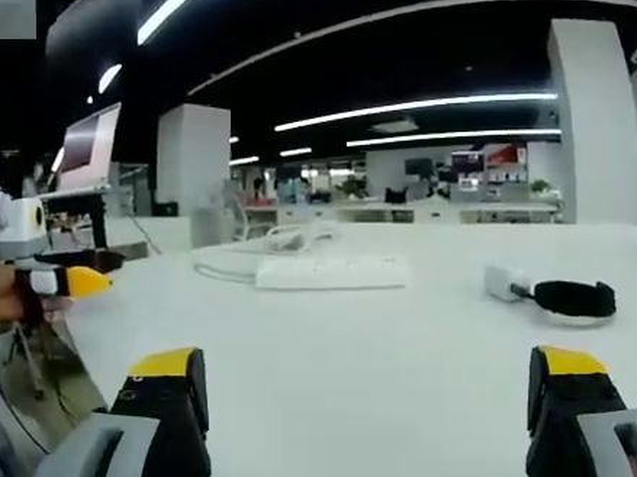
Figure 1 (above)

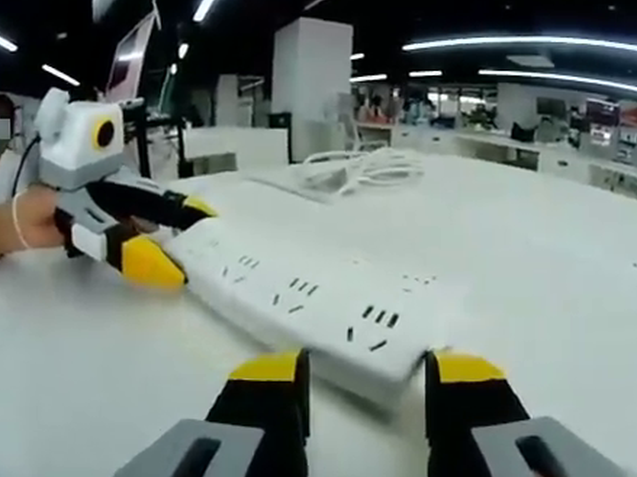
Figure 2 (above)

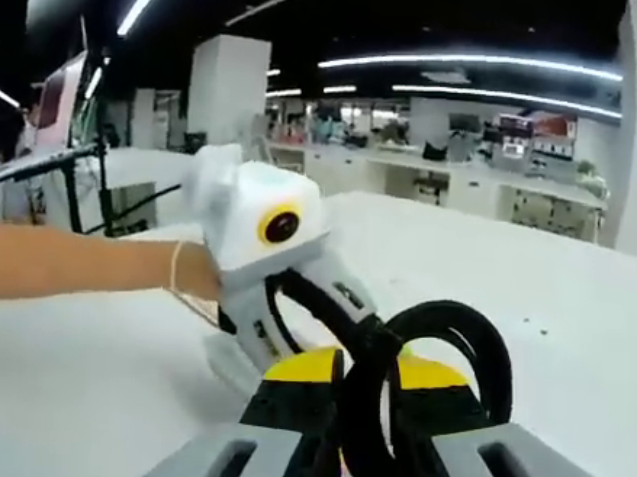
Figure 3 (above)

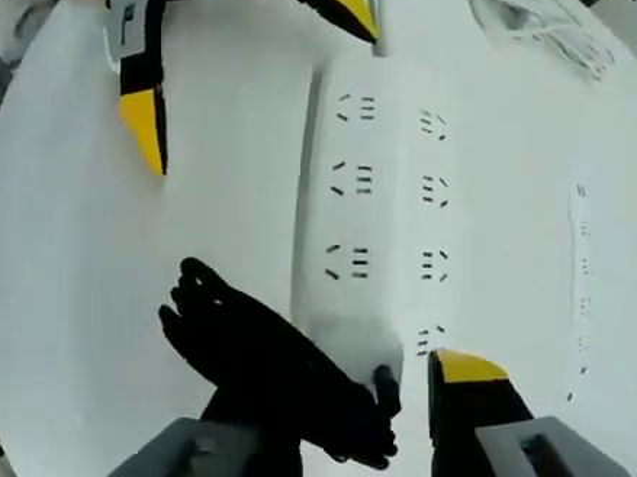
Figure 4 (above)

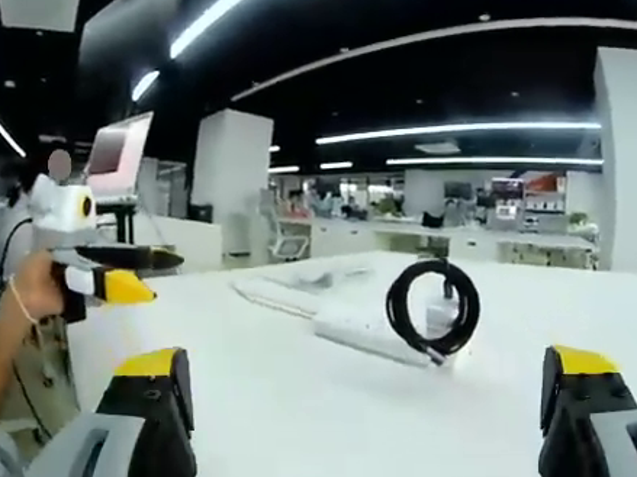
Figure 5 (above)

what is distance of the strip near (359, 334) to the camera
366 mm.
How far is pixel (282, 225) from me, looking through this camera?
3803 mm.
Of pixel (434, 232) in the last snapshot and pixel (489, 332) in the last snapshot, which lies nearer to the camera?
Pixel (489, 332) in the last snapshot.
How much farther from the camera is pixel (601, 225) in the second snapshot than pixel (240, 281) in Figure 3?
101 mm.
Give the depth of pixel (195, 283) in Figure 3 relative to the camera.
240 mm.
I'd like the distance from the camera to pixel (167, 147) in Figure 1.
4517 mm.
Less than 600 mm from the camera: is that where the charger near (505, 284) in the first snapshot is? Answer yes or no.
Yes.
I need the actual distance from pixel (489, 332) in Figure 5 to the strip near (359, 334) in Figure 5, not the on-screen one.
196 mm.
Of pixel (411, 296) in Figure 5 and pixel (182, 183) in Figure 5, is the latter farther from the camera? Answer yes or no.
Yes.
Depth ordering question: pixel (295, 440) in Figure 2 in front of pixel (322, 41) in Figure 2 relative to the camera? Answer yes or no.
Yes.
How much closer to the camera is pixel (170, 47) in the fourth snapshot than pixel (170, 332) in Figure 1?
91 mm.
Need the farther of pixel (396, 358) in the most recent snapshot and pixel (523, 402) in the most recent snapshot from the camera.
Pixel (396, 358) in the most recent snapshot.
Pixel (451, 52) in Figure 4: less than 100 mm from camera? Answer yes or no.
No.
